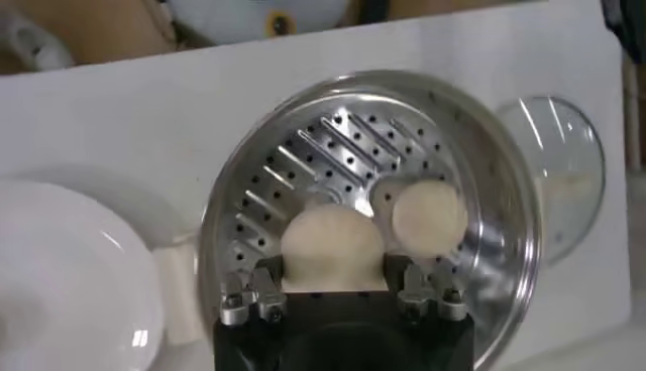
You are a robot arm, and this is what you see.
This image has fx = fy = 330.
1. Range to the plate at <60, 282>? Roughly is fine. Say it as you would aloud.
Forty-one centimetres.
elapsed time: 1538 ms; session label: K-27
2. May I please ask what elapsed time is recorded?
1538 ms
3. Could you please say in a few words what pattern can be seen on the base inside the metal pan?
Small round holes and raised diagonal ridges
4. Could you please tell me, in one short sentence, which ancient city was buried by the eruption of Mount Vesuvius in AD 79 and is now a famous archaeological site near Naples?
The city was Pompeii.
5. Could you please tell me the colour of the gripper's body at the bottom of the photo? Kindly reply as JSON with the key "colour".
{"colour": "black"}
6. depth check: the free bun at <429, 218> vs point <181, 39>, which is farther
Point <181, 39>.
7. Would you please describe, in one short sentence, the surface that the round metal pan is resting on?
The pan is resting on a white, flat tabletop.
